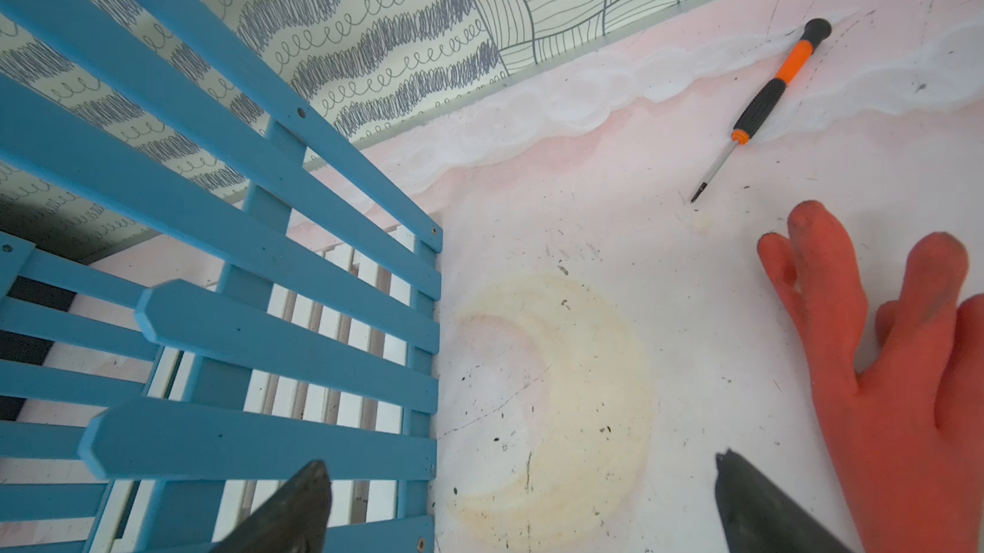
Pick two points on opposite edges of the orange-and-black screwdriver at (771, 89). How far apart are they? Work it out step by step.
Real size ≈ 14.3 cm
Edge pixels: (690, 199), (824, 20)
Size in the image = √((824 − 690)² + (199 − 20)²) = 224 px
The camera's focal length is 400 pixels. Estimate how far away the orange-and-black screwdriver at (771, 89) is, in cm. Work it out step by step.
Distance from the camera = focal length × real size ÷ size in the image = 400 × 14.3 ÷ 224 = 25.5 cm
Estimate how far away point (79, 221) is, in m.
0.528
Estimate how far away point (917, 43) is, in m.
0.244
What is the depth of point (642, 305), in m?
0.240
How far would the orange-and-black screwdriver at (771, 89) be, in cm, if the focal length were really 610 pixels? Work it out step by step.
Distance from the camera = focal length × real size ÷ size in the image = 610 × 14.3 ÷ 224 = 38.9 cm
